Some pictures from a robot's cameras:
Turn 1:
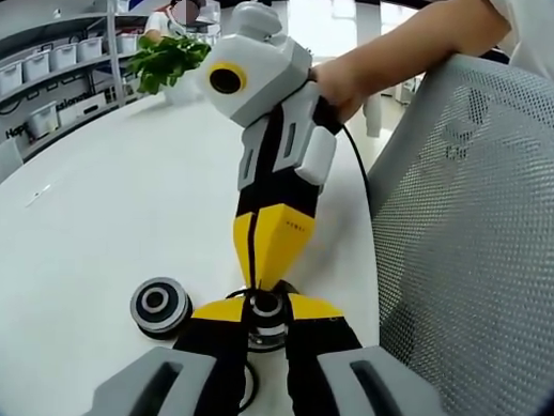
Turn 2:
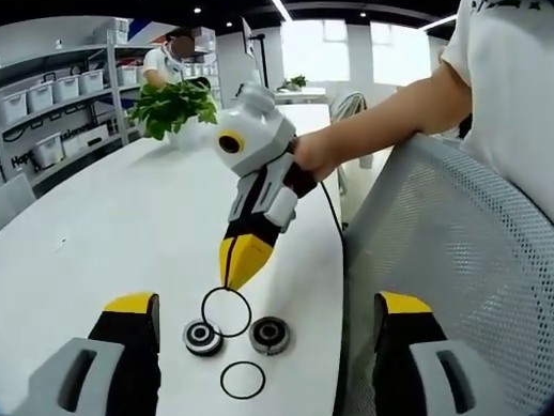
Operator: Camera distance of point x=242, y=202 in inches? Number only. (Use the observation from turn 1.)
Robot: 6.1
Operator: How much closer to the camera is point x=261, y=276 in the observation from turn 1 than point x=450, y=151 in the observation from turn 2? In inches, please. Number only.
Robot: 2.7
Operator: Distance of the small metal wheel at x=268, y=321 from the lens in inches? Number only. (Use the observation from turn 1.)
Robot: 4.7
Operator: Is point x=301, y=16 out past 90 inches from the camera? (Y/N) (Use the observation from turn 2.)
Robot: Y
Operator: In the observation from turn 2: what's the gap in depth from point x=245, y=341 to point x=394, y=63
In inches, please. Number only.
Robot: 150.1
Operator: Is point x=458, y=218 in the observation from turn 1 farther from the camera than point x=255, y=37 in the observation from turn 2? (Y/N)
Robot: N
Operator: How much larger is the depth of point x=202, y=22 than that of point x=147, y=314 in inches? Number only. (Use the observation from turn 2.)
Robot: 135.0
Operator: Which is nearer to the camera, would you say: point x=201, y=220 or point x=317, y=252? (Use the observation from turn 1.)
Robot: point x=317, y=252
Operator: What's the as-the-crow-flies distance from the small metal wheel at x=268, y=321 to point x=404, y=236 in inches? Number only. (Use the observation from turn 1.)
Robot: 5.8
